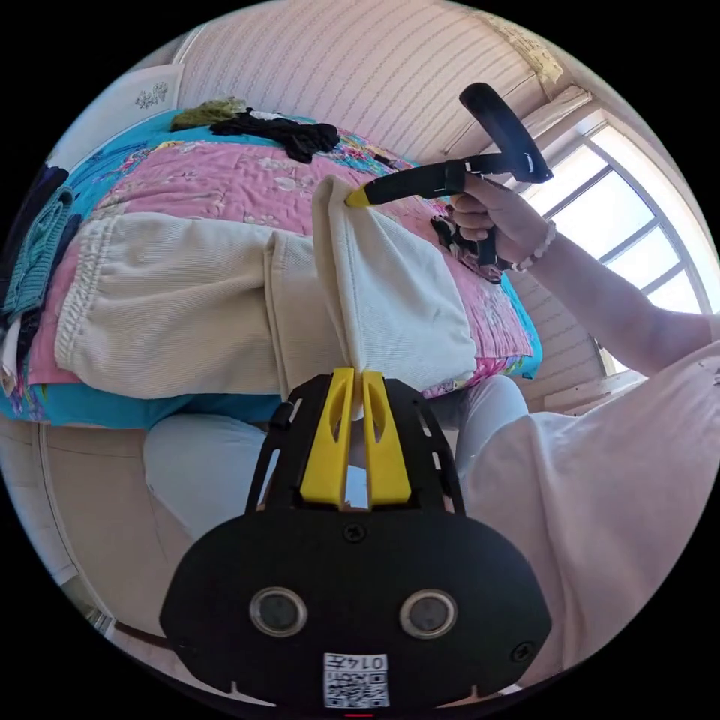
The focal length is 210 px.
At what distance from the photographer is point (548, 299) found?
1.18 metres

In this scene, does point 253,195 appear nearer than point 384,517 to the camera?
No

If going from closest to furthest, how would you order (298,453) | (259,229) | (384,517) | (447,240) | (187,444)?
1. (384,517)
2. (298,453)
3. (187,444)
4. (259,229)
5. (447,240)

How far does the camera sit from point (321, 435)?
0.08m

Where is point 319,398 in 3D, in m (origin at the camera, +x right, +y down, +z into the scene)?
(-0.020, 0.015, 0.095)

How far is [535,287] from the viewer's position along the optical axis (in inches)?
49.57

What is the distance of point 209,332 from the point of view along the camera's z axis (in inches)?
7.03

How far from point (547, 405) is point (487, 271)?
124.8 cm

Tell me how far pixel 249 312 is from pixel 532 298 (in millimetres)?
1865

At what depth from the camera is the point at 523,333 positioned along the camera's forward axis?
79.0 cm

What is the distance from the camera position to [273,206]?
13.34 inches

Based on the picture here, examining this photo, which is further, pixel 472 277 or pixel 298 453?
pixel 472 277

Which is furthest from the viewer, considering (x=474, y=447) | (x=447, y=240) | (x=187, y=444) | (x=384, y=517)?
(x=447, y=240)

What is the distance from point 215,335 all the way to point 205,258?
0.09 m

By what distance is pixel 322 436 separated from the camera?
0.08 m

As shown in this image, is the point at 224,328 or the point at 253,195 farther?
the point at 253,195

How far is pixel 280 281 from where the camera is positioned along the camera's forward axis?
0.688 feet

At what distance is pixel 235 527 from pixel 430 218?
1.02m

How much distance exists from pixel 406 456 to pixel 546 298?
186.2 centimetres

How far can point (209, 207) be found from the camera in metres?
0.26

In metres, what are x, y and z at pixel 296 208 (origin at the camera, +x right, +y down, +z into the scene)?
(-0.148, -0.350, 0.375)

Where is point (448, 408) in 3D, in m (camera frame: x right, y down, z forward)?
(0.268, 0.131, 0.632)

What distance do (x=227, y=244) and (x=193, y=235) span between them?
46mm
